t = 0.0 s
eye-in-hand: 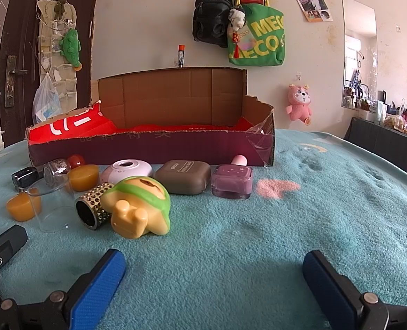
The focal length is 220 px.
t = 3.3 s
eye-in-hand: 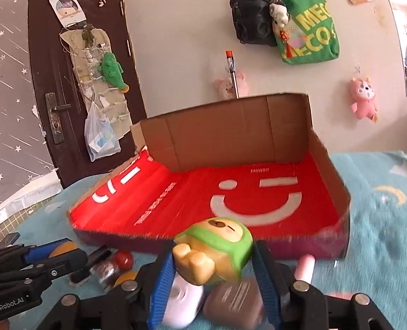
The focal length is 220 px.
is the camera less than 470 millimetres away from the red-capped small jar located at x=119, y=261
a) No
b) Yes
b) Yes
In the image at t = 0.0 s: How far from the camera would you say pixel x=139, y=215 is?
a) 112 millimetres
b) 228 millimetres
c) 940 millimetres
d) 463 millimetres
a) 112 millimetres
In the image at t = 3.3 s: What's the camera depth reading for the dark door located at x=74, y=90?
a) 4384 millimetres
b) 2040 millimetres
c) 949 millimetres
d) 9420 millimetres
c) 949 millimetres
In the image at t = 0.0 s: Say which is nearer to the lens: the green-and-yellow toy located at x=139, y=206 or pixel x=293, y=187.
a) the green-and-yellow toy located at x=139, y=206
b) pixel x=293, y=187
a) the green-and-yellow toy located at x=139, y=206
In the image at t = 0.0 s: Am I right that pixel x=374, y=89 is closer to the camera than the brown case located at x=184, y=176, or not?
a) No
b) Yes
a) No
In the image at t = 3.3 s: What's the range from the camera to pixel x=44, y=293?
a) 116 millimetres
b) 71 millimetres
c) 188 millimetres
c) 188 millimetres
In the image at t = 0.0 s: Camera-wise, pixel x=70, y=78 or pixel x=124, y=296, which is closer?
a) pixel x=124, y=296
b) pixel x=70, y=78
a) pixel x=124, y=296
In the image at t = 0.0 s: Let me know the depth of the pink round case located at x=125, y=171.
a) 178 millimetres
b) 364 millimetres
a) 178 millimetres
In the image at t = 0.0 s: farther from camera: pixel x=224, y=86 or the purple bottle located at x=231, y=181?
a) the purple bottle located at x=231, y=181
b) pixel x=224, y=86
b) pixel x=224, y=86
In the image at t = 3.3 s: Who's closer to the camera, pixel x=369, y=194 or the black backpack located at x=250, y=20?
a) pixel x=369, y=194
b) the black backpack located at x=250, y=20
a) pixel x=369, y=194
